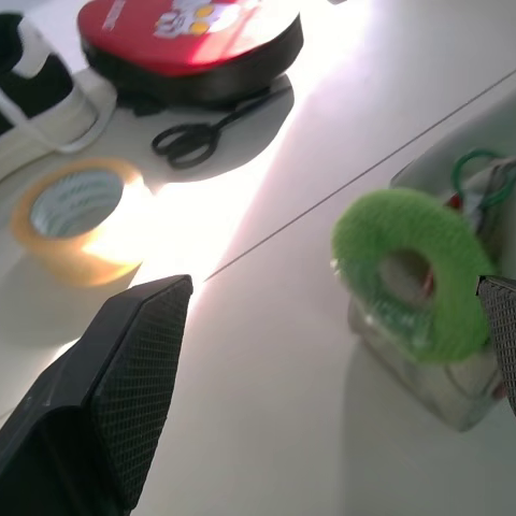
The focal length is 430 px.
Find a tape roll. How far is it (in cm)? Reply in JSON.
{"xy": [82, 219], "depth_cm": 34.9}
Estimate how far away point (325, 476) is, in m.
0.226
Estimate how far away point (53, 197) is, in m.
0.332
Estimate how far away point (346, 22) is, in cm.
52.9
